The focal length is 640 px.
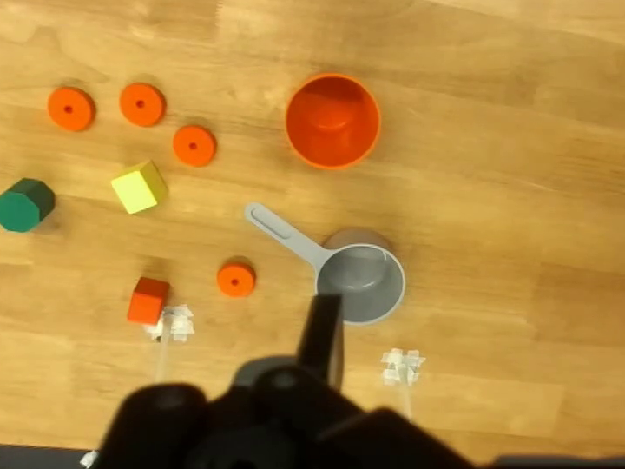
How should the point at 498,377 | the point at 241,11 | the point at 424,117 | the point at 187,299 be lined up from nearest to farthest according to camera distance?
the point at 241,11, the point at 424,117, the point at 187,299, the point at 498,377

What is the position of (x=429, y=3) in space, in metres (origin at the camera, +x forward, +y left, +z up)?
(0.556, -0.103, 0.203)

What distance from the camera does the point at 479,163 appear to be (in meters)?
0.613

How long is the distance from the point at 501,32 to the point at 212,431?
1.765ft

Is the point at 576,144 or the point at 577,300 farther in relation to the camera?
the point at 577,300

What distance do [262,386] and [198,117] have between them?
1.655ft

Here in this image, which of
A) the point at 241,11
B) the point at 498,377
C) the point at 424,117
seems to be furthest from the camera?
the point at 498,377

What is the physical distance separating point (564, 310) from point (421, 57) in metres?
0.322

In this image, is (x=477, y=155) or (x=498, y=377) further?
(x=498, y=377)

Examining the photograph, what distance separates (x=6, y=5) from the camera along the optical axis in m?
0.556

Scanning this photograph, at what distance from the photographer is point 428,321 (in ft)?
2.235

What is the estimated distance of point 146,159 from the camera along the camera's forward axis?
60.7cm

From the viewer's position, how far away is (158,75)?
0.578m

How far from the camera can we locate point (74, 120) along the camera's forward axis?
0.583 meters

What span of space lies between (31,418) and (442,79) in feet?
1.815

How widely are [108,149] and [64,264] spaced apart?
12.6 cm

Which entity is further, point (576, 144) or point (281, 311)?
point (281, 311)

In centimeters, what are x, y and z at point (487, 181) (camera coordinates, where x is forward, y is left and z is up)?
(62.0, -17.4, 5.3)

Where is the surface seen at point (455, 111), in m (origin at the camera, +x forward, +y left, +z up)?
(0.592, -0.135, 0.116)

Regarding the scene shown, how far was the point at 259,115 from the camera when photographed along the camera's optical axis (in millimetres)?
592

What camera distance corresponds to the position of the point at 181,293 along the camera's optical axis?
663mm

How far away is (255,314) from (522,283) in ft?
0.936

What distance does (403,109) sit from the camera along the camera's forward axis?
0.592 metres
